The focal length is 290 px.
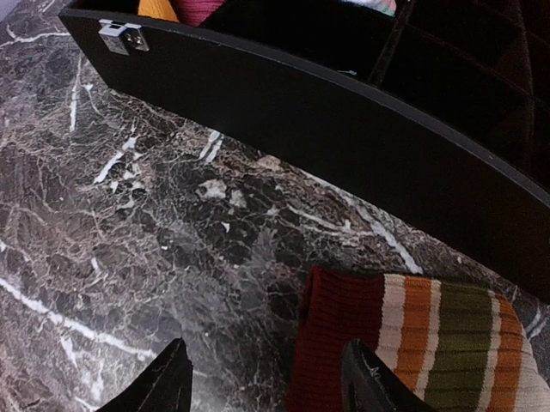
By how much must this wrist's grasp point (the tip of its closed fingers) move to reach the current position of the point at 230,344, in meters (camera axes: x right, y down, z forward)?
(-0.018, 0.016, 0.040)

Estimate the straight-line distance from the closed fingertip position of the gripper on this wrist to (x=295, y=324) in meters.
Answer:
0.04

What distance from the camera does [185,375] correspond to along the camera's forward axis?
8.7 centimetres

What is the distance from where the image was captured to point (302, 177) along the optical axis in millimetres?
159

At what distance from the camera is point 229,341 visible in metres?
0.13

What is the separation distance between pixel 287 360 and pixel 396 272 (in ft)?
0.23

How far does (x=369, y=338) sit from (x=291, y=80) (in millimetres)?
118

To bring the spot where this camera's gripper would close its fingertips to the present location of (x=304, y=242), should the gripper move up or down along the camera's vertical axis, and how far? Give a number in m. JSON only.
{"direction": "up", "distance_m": 0.034}

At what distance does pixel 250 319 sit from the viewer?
0.14 m

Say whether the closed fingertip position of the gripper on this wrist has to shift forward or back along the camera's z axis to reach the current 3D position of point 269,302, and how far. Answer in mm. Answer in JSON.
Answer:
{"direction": "forward", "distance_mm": 46}

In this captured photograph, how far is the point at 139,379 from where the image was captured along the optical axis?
0.07m

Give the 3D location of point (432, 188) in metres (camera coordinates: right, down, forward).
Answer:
(0.068, -0.008, 0.108)

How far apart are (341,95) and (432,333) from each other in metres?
0.12

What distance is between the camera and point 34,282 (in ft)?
0.48

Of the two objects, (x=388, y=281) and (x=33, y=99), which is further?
(x=33, y=99)

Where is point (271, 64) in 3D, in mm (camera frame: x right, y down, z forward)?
(2, -49, 93)

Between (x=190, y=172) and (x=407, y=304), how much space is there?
0.14m

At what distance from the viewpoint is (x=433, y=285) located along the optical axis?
0.428 feet

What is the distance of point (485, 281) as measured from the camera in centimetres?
13.5

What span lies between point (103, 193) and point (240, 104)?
3.99 inches

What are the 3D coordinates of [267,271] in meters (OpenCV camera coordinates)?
(0.000, 0.032, 0.144)

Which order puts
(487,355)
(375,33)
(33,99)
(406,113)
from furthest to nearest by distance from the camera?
(33,99) > (375,33) > (487,355) > (406,113)

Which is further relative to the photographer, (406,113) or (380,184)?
(380,184)

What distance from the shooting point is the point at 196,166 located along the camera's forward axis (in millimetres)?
163

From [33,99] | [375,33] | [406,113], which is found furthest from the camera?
[33,99]

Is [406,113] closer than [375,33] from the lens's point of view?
Yes

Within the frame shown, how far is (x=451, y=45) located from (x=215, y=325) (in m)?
0.19
